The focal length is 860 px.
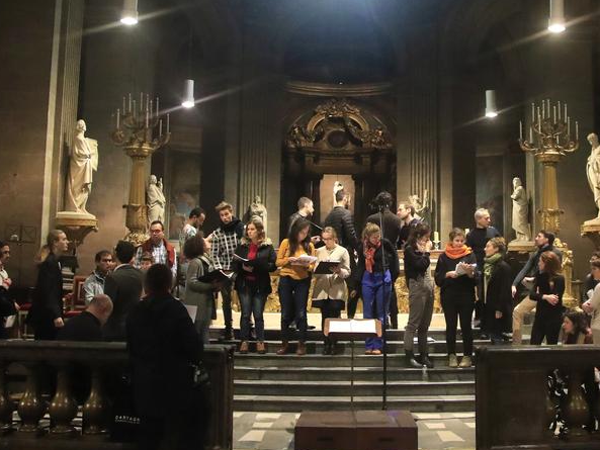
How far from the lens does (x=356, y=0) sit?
25.6 meters

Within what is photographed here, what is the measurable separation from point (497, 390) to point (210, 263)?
144 inches

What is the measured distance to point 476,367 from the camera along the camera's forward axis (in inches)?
232

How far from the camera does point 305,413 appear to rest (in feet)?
23.2

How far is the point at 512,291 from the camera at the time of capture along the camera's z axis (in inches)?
373

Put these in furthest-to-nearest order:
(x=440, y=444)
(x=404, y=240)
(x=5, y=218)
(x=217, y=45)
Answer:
(x=217, y=45) > (x=5, y=218) > (x=404, y=240) > (x=440, y=444)

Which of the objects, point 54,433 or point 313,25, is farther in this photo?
point 313,25

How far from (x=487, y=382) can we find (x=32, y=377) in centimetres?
290

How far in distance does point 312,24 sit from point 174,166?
610 cm

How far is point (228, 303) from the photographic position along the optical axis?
398 inches

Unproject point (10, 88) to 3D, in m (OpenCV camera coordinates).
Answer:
(-4.60, -2.17, 13.54)

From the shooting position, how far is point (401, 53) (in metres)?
24.0

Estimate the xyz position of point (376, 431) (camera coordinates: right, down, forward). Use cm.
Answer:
(56, 150, 636)

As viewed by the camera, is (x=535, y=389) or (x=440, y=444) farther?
(x=440, y=444)

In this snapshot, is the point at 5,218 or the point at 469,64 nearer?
the point at 5,218

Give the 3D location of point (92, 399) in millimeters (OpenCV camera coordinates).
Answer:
(-1295, 1089, 5433)

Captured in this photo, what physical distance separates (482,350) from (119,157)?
12.9 meters

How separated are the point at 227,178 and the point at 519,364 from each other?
17.5 metres

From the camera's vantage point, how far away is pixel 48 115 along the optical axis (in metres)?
13.5

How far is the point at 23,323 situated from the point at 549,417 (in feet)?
26.1

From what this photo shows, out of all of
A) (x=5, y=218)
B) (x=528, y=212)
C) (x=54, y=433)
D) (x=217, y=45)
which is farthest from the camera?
(x=217, y=45)

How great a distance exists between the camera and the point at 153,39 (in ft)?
64.1

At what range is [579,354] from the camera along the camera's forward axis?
218 inches
